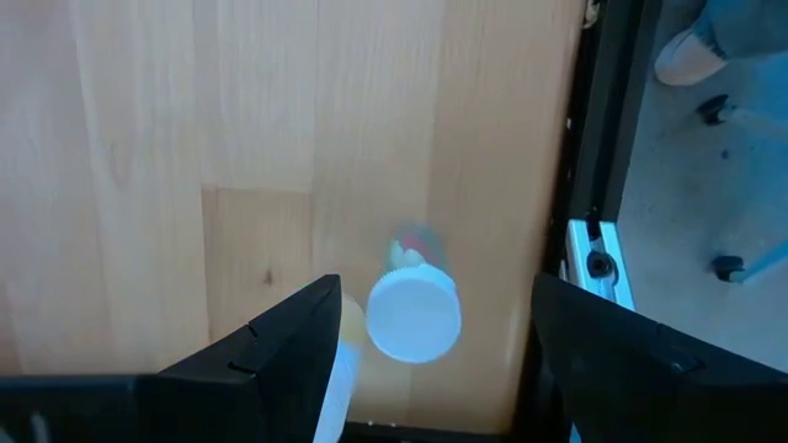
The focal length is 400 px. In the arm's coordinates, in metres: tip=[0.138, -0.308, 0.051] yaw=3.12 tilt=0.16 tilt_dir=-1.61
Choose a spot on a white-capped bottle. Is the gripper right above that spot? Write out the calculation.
White-capped bottle: at (414, 315)
Spot straight below the gripper: (434, 293)
Offset right in the picture ≈ -0.006 m
Offset up in the picture ≈ -0.006 m
Picture right, in the arm's axes = (cos(yaw), sin(yaw)) = (cos(3.12), sin(3.12)) = (-1.000, 0.022)
Picture up, in the arm's axes = (-sin(yaw), cos(yaw)) = (-0.022, -1.000)
Move = offset right × picture right + offset up × picture up = -0.006 × (-1.000, 0.022) + (-0.006) × (-0.022, -1.000) = (0.006, 0.006) m
Target = tip + move = (0.138, -0.308) + (0.006, 0.006) = (0.144, -0.302) m
Distance to move = √(0.006² + 0.006²) = 0.008 m
Lined up (within 0.02 m)? 0.008 < 0.02, so yes
